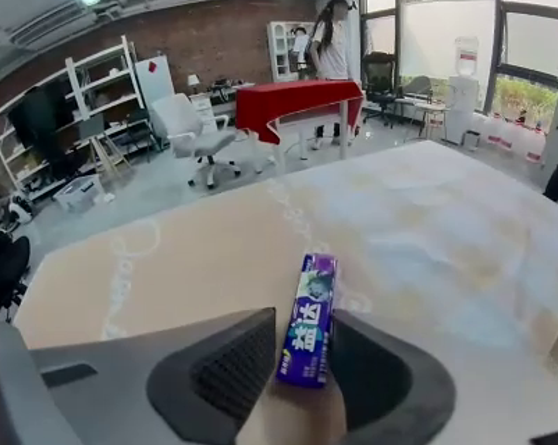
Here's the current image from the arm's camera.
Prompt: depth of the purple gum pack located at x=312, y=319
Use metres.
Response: 0.10

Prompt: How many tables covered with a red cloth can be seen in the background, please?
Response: There is one table covered with a red cloth.

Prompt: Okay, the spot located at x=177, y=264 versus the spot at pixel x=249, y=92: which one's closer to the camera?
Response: spot located at x=177, y=264

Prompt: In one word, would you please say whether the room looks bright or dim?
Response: Bright

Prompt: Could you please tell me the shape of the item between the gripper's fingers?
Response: A long, narrow rectangular pack

